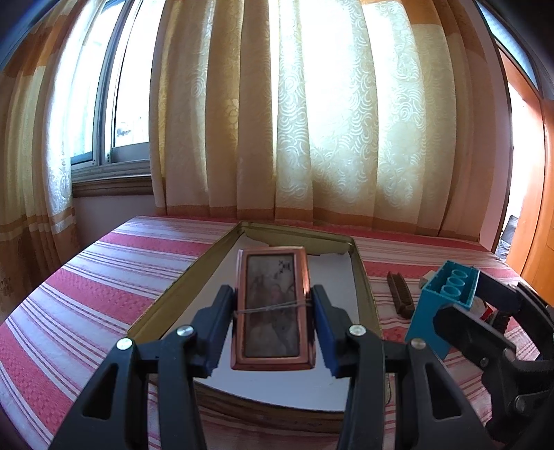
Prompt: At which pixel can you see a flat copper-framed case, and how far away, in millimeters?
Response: (273, 304), 106 mm

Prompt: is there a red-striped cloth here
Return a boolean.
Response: True

